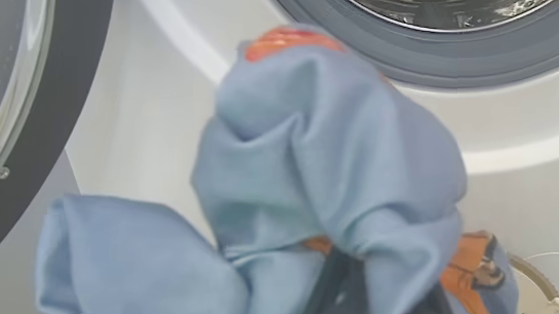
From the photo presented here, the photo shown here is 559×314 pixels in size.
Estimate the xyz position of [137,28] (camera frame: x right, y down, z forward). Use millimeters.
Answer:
(-96, -90, 379)

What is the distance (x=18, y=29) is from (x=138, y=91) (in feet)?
0.484

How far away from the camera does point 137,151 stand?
460 millimetres

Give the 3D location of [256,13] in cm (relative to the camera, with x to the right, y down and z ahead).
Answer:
(-1.5, -10.3, 37.5)

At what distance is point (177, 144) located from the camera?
446 mm

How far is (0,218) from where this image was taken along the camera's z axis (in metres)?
0.308

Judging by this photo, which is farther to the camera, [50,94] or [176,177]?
[176,177]

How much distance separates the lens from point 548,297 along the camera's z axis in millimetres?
433

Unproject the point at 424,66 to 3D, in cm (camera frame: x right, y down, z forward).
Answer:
(11.1, -7.0, 38.1)

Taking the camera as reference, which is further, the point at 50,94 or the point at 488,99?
the point at 488,99

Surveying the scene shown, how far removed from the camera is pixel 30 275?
598 millimetres

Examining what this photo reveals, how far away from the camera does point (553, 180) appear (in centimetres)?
41.2

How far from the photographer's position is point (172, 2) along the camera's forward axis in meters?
0.376

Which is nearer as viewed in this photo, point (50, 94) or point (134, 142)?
point (50, 94)

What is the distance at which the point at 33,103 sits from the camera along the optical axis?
293 millimetres

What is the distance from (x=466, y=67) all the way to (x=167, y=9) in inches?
8.74

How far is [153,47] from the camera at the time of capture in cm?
38.7

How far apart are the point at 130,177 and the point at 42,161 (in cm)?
16.5

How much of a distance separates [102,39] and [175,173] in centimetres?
17.3

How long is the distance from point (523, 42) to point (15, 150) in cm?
33.7

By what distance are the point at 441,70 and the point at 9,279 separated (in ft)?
1.625
